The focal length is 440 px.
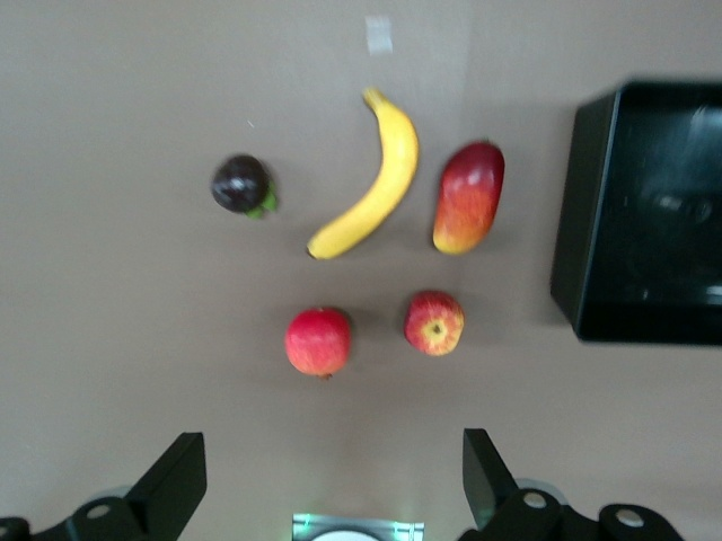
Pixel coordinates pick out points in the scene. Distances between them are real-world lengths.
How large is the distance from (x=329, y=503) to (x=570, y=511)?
24.06 inches

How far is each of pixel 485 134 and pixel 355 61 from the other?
0.157 m

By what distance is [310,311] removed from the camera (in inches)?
20.14

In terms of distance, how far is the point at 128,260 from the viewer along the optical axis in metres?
0.535

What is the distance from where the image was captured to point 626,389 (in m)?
0.557

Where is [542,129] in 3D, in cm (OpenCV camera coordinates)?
(19.0, -15.7, 46.6)

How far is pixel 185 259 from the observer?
532 millimetres

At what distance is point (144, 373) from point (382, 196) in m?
0.403

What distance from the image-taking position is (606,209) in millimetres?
488

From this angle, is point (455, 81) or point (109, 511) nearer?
point (109, 511)

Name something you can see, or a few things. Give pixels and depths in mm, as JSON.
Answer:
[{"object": "apple", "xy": [434, 321], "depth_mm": 477}, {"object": "banana", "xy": [372, 192], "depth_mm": 459}]

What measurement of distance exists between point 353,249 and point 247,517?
45.3 centimetres

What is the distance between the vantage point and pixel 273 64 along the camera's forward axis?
1.499ft

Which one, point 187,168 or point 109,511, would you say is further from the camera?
point 187,168

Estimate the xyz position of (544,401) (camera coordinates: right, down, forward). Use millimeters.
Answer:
(235, 165, 569)

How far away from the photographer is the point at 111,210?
1.691 feet

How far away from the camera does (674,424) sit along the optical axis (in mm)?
570
